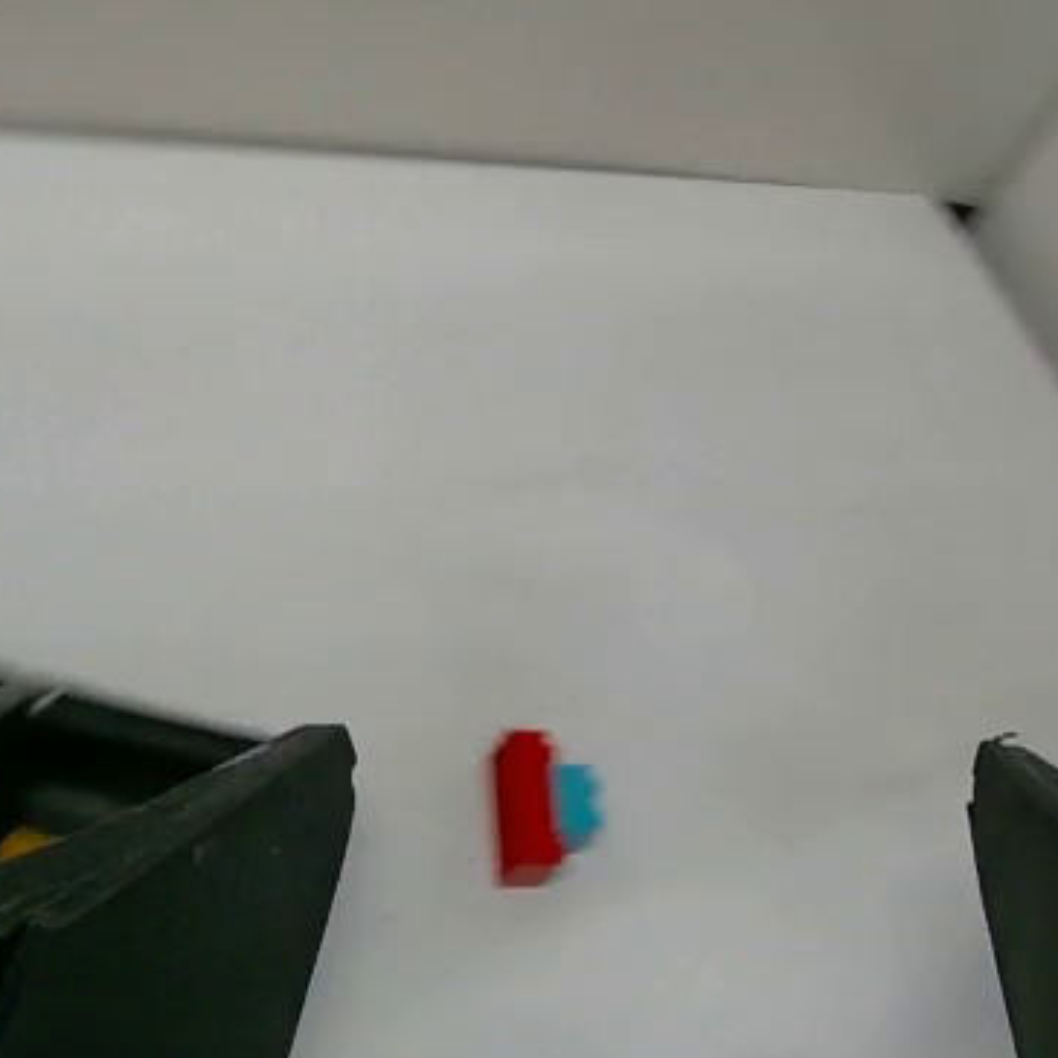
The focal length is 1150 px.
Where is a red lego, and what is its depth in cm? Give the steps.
Location: (530, 850)
Edge pixels: (523, 730), (533, 884)
Size in pixels = sqrt((533 - 523)^2 + (884 - 730)^2) = 154 px
Actual size: about 6.7 cm
Depth = focal length * actual size / size in pixels = 1150 * 6.7 / 154 = 50.0 cm
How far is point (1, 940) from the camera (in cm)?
8.0
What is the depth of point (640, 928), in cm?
52.4
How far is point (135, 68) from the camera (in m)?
0.595
